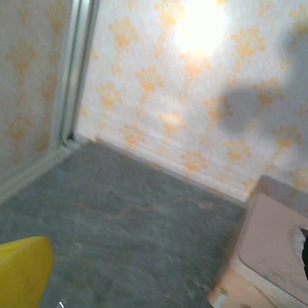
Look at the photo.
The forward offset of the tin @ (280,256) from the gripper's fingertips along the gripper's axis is 15.1 centimeters.
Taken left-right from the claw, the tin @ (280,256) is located 12.4 centimeters to the right.
